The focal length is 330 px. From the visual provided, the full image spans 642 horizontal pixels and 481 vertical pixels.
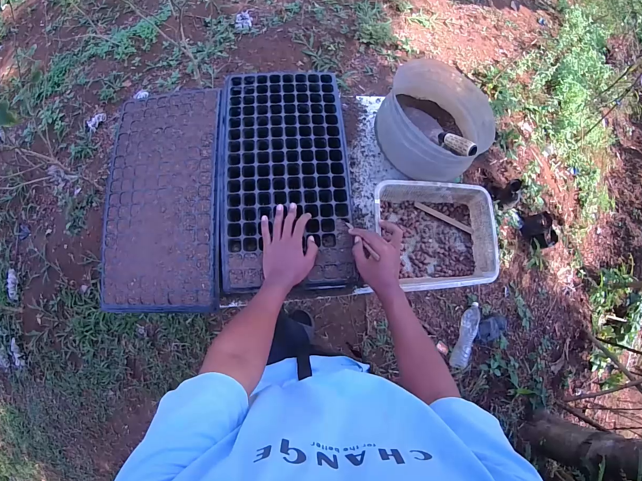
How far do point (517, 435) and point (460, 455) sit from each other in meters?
1.368

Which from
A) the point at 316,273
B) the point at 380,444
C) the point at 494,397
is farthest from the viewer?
the point at 494,397

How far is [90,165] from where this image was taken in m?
1.390

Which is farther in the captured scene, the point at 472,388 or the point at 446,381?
the point at 472,388

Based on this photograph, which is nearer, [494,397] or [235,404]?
[235,404]

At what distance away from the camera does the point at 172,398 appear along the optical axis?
0.307 metres

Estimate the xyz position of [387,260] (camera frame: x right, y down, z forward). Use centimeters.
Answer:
(11.9, 3.5, 57.0)

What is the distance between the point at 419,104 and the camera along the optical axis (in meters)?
0.756

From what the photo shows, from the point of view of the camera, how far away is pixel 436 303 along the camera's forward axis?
142.3 cm

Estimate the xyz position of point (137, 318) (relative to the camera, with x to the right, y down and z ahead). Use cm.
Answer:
(-83.2, 35.0, 127.4)

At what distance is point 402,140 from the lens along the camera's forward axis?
2.052 feet

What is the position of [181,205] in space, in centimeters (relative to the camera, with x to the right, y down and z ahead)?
(-29.0, -7.5, 63.2)

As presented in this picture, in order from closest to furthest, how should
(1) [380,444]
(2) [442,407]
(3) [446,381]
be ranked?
(1) [380,444], (2) [442,407], (3) [446,381]

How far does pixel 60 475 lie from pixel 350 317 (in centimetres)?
202.6

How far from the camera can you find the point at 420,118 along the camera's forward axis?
0.728 m

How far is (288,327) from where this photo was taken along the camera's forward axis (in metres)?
1.181

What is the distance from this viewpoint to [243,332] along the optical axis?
0.416 m

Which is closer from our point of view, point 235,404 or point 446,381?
point 235,404

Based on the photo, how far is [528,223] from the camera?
4.803 feet

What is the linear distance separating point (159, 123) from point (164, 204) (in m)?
0.215

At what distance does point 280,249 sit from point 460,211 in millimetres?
446

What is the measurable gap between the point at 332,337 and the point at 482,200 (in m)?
0.934

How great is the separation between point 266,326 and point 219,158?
39.5 centimetres
